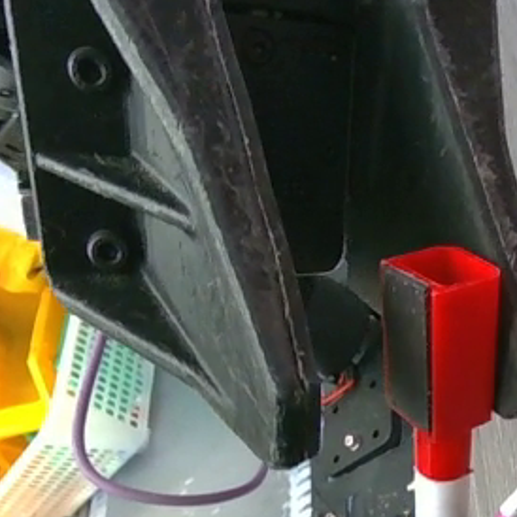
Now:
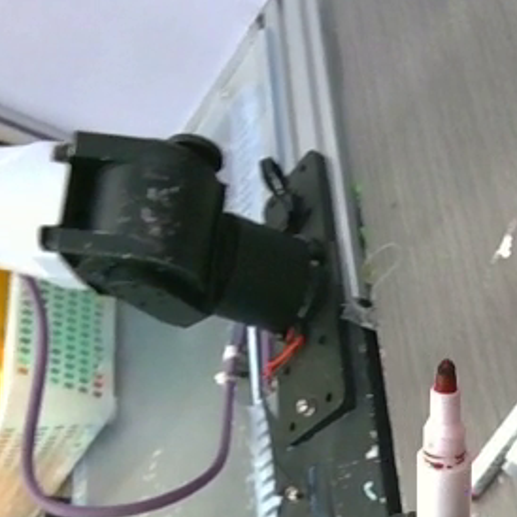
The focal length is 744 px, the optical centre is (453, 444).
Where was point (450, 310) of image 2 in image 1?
hidden
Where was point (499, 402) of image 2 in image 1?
out of view
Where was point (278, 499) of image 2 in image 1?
out of view
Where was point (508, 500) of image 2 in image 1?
out of view
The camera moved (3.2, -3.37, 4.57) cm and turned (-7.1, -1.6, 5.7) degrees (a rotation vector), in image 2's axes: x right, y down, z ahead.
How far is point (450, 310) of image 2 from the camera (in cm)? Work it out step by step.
Same point in image 1: hidden, so can't triangulate
Estimated depth: about 38.0 cm
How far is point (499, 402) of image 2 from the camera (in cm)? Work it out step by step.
Same point in image 1: out of view, so can't triangulate
Estimated depth: about 34.2 cm
